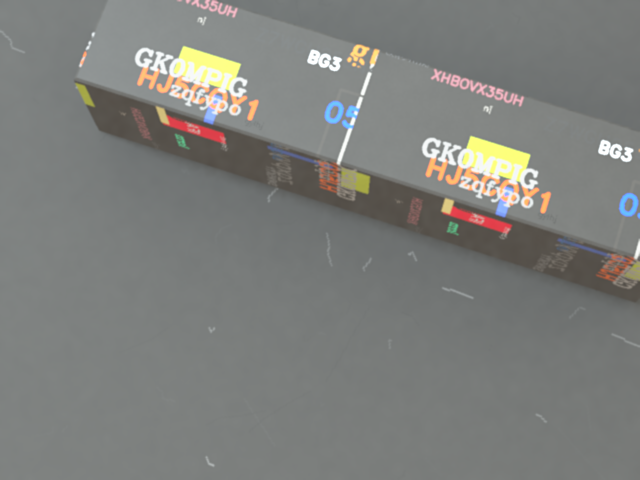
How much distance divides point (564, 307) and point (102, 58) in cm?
16.5

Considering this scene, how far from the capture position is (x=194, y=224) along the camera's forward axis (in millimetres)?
434

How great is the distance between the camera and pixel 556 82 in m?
0.446

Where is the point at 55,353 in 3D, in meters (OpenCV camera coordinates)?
(-0.084, 0.036, 0.423)

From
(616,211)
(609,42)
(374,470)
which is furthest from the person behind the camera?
(609,42)

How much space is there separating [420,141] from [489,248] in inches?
1.98

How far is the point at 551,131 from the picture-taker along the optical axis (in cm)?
39.2

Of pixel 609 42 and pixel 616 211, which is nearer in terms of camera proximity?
pixel 616 211

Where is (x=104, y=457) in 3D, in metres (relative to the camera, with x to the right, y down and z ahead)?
(-0.067, 0.068, 0.415)

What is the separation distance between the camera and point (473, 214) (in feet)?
1.291

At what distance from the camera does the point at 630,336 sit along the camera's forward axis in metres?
0.424

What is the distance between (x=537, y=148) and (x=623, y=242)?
0.122 ft

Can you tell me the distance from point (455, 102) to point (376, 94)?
24mm

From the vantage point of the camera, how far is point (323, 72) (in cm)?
39.7

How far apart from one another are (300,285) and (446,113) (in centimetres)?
7.7

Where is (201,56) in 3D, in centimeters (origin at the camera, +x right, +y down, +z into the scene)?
(-3.6, -5.5, 39.8)

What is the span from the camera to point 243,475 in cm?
41.3

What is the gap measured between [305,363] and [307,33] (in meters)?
0.104

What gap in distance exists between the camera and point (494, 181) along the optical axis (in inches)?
15.27

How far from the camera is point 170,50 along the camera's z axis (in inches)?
15.71

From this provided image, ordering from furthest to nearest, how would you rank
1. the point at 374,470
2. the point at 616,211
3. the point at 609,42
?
1. the point at 609,42
2. the point at 374,470
3. the point at 616,211

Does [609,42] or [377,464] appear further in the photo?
[609,42]
